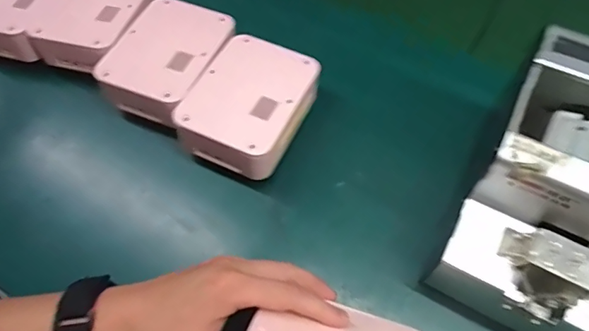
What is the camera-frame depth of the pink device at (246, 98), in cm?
45.9
